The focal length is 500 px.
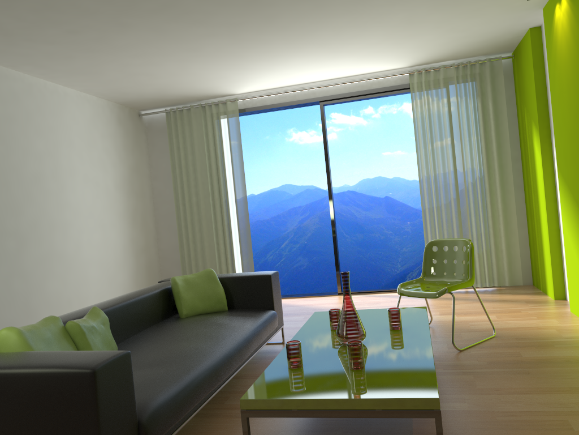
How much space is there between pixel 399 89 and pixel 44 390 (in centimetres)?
519

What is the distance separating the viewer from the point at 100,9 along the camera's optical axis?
3502 mm

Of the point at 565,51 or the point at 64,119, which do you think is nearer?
the point at 565,51

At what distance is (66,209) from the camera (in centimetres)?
510

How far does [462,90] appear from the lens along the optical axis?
569 cm

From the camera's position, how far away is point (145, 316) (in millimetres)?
3555

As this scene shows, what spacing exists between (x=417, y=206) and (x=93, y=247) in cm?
836

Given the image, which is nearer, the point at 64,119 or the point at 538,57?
the point at 538,57

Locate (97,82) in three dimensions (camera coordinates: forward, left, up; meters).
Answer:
(5.22, 2.00, 1.40)

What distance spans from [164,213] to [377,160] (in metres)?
6.77

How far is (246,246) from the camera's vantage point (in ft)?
21.0

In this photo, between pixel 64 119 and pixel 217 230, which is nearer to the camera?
pixel 64 119

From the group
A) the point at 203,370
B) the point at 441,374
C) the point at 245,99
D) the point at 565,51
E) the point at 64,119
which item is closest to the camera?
the point at 203,370

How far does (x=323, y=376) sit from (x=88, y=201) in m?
4.05

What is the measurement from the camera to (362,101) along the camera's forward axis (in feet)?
40.1

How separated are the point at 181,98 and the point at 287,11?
9.06ft

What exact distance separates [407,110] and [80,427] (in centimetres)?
1127

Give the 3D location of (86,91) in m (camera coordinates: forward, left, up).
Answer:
(5.51, 2.23, 1.38)

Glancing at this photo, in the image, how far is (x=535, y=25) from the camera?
4.77 m

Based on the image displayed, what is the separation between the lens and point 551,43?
419 centimetres

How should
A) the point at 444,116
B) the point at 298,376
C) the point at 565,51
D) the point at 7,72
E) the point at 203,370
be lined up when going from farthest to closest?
the point at 444,116, the point at 7,72, the point at 565,51, the point at 203,370, the point at 298,376

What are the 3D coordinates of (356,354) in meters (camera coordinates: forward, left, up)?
(2.33, -0.31, -0.63)

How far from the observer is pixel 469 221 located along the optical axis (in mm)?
5716
